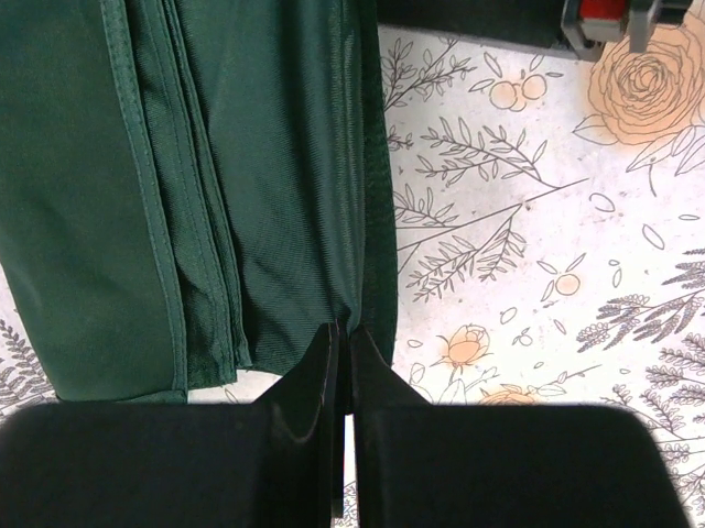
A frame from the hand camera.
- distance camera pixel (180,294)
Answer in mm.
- 187 mm
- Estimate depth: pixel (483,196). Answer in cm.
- 17.6 cm
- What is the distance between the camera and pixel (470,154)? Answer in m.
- 0.171 m
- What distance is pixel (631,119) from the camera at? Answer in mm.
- 163 mm
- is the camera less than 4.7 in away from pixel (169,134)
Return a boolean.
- False
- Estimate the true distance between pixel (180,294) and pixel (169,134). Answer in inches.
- 2.4 in
